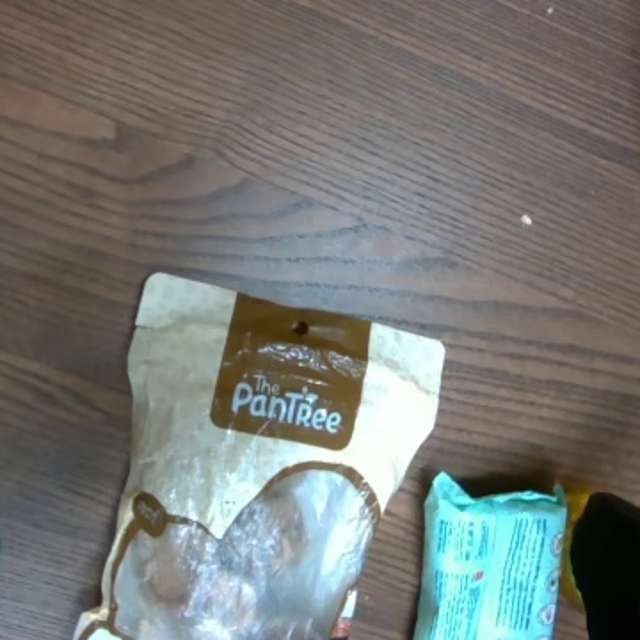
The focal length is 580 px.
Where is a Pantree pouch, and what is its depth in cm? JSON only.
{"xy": [287, 393], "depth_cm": 27.0}
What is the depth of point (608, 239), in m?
0.318
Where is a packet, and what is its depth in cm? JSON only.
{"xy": [496, 536], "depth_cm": 28.9}
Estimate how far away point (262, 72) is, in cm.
28.8
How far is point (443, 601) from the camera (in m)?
0.293
